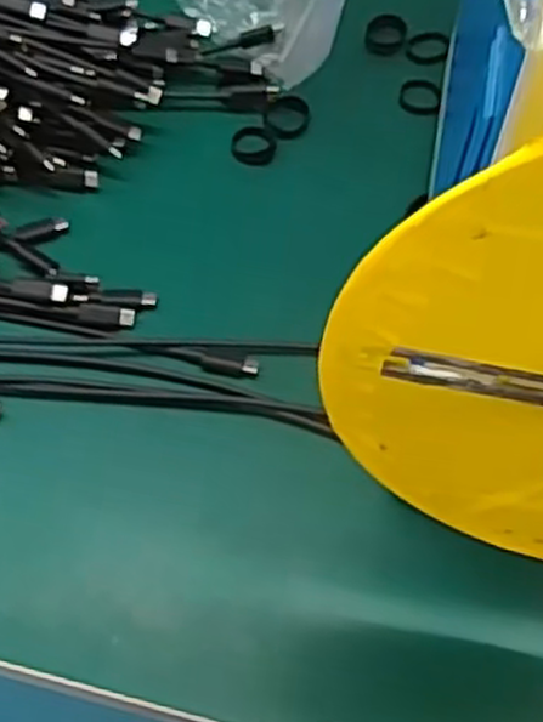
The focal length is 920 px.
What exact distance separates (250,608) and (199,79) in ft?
1.02

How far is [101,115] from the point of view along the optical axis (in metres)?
0.50

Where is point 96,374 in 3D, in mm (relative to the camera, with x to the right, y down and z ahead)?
(-85, 7, 442)

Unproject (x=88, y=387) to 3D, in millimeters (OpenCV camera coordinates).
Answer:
(-88, 13, 434)

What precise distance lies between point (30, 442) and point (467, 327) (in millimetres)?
240

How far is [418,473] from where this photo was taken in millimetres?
302

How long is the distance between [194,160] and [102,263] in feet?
0.29

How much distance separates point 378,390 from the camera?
0.27 m

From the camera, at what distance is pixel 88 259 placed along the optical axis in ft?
1.57

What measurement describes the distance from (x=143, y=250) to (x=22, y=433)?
0.12 meters

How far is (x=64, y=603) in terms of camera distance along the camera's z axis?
1.231 feet

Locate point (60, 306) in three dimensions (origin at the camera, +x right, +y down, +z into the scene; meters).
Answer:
(-0.104, -0.026, 0.450)

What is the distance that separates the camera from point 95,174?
0.51m

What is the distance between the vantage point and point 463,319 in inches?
9.36

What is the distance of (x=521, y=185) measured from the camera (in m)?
0.20

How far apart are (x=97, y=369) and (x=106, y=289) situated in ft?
0.14

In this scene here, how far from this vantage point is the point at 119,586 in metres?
0.38
